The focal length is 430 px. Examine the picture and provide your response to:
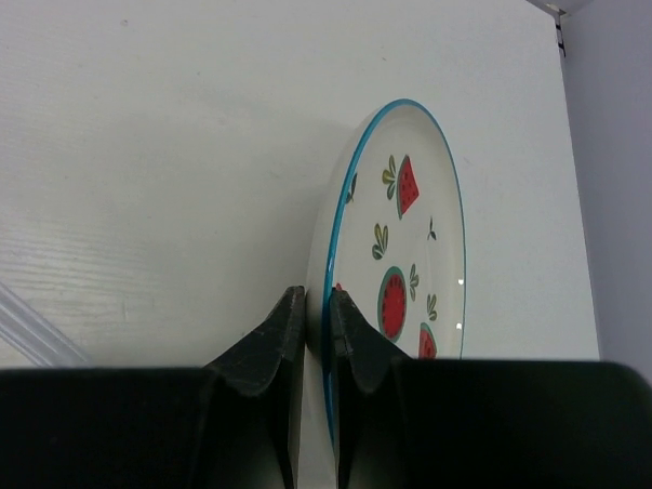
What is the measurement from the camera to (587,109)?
552 mm

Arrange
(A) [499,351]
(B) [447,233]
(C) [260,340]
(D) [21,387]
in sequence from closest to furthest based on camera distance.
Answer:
(D) [21,387] → (C) [260,340] → (B) [447,233] → (A) [499,351]

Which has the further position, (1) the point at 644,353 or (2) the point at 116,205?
(1) the point at 644,353

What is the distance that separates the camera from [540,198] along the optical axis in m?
0.446

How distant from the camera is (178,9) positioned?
11.07 inches

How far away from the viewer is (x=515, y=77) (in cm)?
46.7

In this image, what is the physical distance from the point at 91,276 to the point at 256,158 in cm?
12.7

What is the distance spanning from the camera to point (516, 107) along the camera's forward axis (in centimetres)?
45.7

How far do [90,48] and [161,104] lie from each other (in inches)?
1.99

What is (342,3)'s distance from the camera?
358mm

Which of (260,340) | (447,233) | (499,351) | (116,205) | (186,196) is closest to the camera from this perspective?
(260,340)

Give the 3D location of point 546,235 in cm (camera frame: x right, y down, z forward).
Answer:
(22.6, -0.9, 44.0)

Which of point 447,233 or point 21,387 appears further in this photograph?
point 447,233

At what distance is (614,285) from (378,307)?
41.2 centimetres

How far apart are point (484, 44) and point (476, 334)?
30.5 cm

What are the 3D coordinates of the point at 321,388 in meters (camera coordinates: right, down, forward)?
(-0.001, 0.046, 0.137)

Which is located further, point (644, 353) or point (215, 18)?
point (644, 353)

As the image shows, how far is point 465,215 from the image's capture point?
0.383 meters

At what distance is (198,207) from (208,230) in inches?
0.63

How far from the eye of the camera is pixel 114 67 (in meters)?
0.252

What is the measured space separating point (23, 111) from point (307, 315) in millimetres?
201

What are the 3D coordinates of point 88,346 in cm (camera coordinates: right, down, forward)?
(-12.5, 5.4, 21.9)

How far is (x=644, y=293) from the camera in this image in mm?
471
